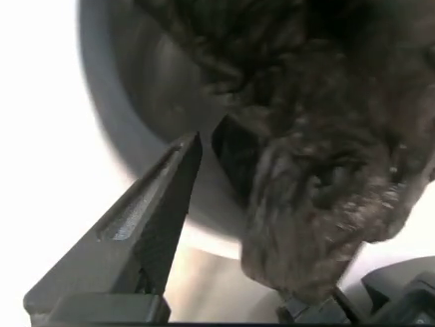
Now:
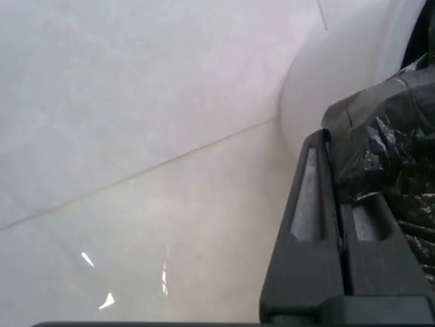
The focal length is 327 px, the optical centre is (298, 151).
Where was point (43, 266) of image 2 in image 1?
out of view
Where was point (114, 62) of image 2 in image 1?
out of view
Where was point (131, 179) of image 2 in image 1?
out of view
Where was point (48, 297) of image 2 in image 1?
out of view
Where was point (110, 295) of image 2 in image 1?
out of view
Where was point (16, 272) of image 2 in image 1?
out of view
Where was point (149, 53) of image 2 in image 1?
out of view
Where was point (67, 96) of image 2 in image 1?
out of view
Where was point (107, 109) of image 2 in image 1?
out of view
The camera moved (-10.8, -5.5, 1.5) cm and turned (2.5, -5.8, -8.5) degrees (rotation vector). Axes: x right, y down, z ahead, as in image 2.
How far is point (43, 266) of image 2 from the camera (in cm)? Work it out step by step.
Same point in image 1: out of view, so can't triangulate
Depth by eye ≈ 31.9 cm
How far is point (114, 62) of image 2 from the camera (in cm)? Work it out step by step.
Same point in image 1: out of view, so can't triangulate
Depth by eye ≈ 30.6 cm
